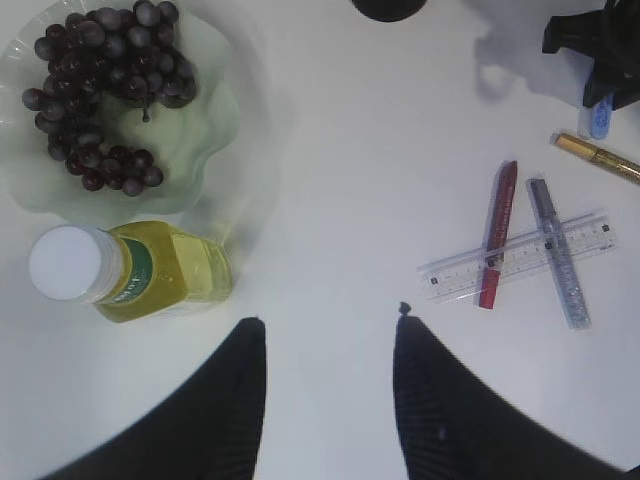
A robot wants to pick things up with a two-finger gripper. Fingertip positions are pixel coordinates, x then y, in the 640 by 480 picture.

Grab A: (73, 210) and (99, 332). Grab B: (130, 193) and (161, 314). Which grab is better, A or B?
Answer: A

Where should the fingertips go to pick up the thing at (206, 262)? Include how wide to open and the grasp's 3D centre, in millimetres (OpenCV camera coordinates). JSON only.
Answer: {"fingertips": [[92, 323], [113, 211]], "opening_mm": 62, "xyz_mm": [-121, 24, 276]}

